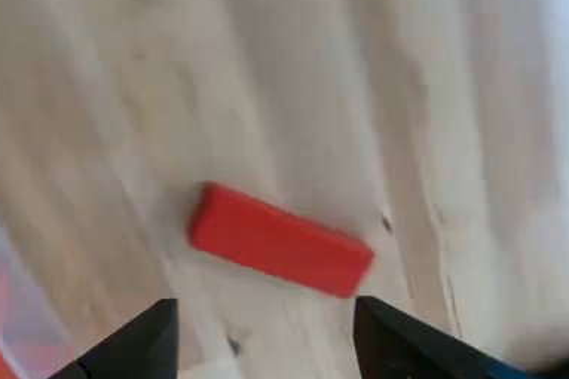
Would a ruler show the red block as wider than 0.06 meters? Answer yes or no.
no
